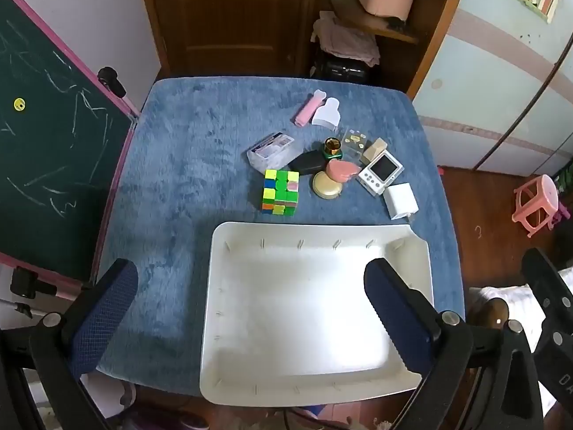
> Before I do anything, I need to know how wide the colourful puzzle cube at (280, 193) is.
about 52 millimetres
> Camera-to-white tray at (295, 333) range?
about 346 millimetres
